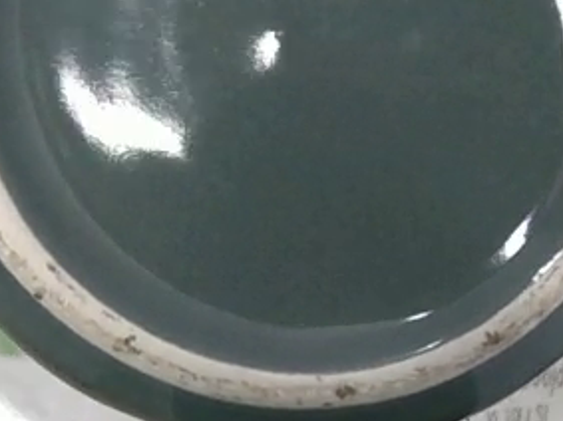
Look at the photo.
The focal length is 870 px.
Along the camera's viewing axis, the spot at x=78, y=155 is 3.5 inches out.
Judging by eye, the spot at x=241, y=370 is 3.3 inches from the camera.
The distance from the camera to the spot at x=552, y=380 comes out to 10.1 inches.
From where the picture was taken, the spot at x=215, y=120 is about 3.5 inches away.
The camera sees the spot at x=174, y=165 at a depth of 3.5 inches.
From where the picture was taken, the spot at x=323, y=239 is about 3.5 inches away.
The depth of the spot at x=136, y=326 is 3.2 inches.
